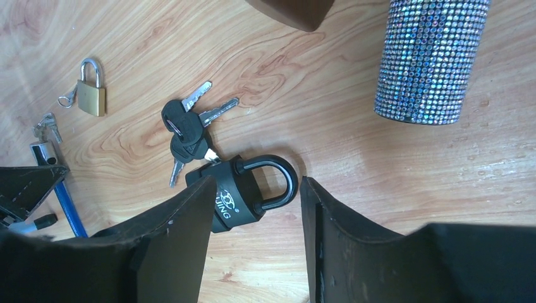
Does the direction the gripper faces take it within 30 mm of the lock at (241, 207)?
nope
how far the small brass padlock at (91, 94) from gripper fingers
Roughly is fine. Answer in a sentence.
The small brass padlock at (91, 94) sits 235 mm from the gripper's fingertips.
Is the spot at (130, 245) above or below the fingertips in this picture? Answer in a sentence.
In the picture, the spot at (130, 245) is below the fingertips.
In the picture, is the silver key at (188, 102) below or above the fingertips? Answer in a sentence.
In the picture, the silver key at (188, 102) is above the fingertips.
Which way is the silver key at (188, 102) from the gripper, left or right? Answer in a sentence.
In the photo, the silver key at (188, 102) is found to the left of the gripper.
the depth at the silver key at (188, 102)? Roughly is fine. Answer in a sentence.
From the lens, the silver key at (188, 102) is about 231 mm away.
